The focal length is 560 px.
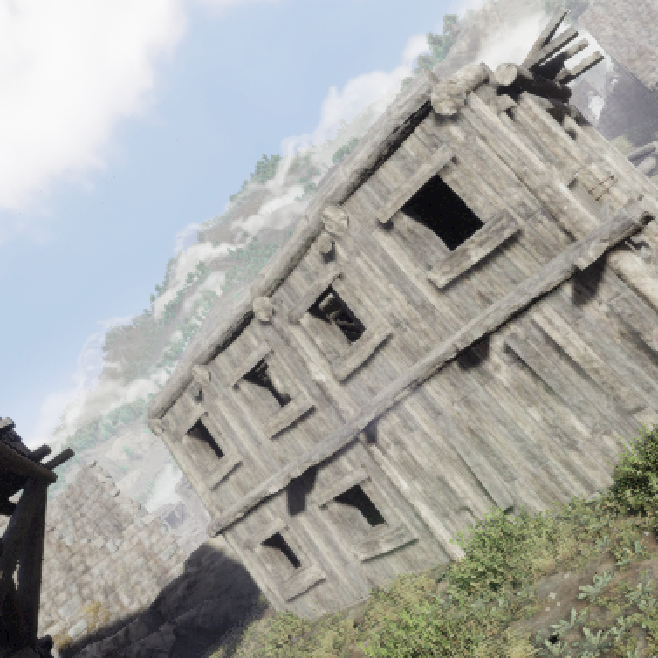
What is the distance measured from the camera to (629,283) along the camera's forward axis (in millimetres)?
6793

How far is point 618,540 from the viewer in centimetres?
641

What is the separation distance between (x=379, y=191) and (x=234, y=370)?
172 inches

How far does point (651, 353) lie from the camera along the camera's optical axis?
6.91 meters

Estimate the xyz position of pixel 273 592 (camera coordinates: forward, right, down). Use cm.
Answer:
(1151, -119, 554)

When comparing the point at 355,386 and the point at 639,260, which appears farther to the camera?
the point at 355,386

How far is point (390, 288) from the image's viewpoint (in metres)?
8.36

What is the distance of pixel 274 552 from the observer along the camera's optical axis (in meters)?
11.4

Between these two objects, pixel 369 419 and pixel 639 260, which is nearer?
pixel 639 260

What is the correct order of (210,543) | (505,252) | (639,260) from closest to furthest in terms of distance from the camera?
(639,260) < (505,252) < (210,543)

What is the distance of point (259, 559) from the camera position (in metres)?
11.5

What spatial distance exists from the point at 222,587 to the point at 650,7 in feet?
161

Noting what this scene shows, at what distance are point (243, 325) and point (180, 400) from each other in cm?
265

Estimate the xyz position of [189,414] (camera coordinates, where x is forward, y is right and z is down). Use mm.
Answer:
(11386, -2923, 1790)

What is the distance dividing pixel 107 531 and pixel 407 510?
72.6ft

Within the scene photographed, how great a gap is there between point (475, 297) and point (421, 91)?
277cm

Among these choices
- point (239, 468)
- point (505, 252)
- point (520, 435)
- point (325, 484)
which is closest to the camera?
point (505, 252)

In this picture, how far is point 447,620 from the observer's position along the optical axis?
6.39m

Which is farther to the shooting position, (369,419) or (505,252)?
(369,419)

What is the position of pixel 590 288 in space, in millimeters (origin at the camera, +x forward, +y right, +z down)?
(7010, 3138, -473)

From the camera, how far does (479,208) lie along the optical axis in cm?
736

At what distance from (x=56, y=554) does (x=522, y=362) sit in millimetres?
20388

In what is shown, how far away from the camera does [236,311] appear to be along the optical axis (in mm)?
10023
